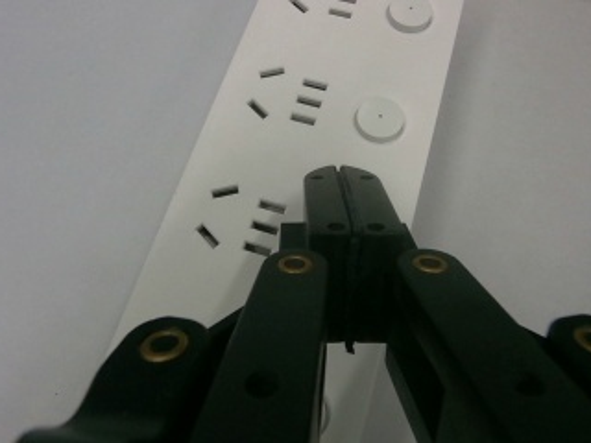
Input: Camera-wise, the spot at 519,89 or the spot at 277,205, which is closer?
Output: The spot at 277,205.
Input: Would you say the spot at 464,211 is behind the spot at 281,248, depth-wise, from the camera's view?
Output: Yes.
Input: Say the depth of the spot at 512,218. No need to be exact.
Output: Approx. 14 centimetres.
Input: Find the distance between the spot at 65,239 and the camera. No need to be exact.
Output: Approx. 15 centimetres.
